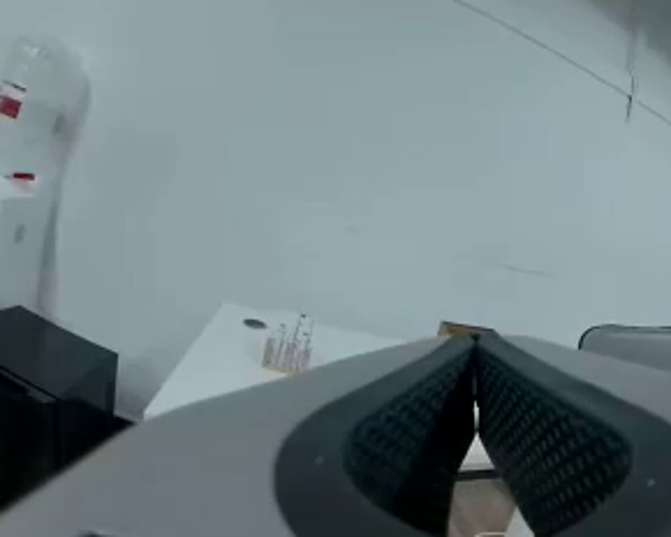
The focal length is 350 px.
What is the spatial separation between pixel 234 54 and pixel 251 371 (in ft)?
3.503

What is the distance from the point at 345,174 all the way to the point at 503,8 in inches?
41.90

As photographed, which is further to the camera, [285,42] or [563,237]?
[563,237]

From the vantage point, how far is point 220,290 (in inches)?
54.21

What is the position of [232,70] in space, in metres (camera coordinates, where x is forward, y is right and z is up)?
(1.208, -0.423, 0.688)

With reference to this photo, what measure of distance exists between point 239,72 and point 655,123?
2.159 m

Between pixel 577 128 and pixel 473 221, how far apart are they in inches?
28.62

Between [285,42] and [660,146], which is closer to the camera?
[285,42]

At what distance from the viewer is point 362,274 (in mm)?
1380

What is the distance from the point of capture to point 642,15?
114.2cm

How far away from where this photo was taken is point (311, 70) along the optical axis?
47.76 inches

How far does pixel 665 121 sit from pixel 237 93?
7.416ft

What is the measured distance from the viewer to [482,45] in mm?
1190

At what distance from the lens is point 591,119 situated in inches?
50.00

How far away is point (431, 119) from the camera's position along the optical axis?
1.260 metres

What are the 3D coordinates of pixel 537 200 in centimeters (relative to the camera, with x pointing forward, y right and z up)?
(134.6, 87.6, 27.0)

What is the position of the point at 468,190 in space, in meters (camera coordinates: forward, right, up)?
(1.328, 0.527, 0.302)

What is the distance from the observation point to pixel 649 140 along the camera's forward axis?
130.0 cm

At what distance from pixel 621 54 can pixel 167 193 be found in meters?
2.291

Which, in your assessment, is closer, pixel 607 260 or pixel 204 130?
pixel 204 130

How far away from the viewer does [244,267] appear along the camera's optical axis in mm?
1361
